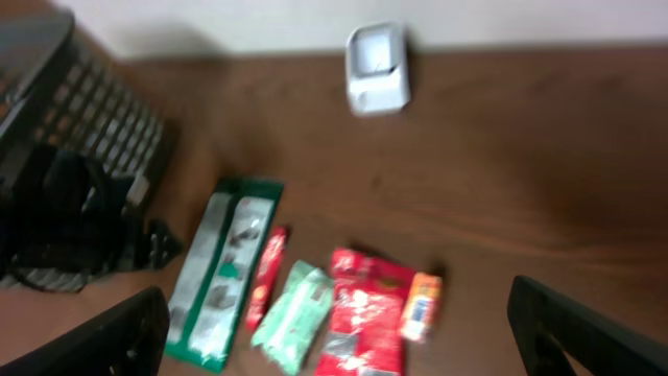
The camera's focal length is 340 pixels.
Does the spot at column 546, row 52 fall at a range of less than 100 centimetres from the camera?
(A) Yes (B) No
(A) Yes
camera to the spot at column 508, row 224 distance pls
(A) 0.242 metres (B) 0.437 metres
(B) 0.437 metres
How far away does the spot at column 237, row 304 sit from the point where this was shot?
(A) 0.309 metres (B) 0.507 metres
(B) 0.507 metres
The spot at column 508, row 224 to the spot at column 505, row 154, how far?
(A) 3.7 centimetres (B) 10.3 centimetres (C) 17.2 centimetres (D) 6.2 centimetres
(B) 10.3 centimetres
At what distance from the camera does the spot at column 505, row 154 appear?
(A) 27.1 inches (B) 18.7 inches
(B) 18.7 inches
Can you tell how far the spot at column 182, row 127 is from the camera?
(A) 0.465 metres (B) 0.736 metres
(B) 0.736 metres
